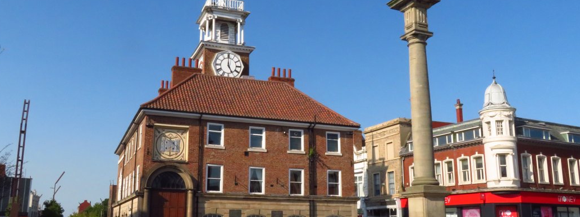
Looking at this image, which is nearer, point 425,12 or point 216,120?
point 425,12

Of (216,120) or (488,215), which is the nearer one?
(216,120)

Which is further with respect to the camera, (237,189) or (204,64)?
(204,64)

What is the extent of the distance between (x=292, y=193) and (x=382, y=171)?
61.6 feet

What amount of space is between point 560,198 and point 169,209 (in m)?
28.5

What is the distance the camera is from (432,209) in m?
17.8

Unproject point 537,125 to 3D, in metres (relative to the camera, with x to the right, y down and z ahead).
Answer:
(18.85, 1.34, 40.56)

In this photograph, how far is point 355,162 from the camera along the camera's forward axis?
52.8m

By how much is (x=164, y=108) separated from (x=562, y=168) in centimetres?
3026

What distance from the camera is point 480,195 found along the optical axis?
38.3 m

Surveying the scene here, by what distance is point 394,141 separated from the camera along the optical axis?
47720 millimetres

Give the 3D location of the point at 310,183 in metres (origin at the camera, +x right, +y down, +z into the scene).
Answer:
(1.25, 4.70, 32.58)

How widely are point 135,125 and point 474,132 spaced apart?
24955mm

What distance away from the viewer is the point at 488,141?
3847 centimetres

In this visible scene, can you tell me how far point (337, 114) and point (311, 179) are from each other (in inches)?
205

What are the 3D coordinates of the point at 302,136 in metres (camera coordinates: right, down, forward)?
(0.78, 1.80, 33.43)

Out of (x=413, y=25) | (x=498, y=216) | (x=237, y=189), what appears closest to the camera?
(x=413, y=25)

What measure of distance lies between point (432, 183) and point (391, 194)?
29.9 m

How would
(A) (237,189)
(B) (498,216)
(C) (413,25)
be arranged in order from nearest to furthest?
1. (C) (413,25)
2. (A) (237,189)
3. (B) (498,216)

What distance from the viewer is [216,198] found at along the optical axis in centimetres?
3001

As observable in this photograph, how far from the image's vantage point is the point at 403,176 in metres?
46.0

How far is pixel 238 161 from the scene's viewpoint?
31.2 meters

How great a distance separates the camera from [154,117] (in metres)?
29.6
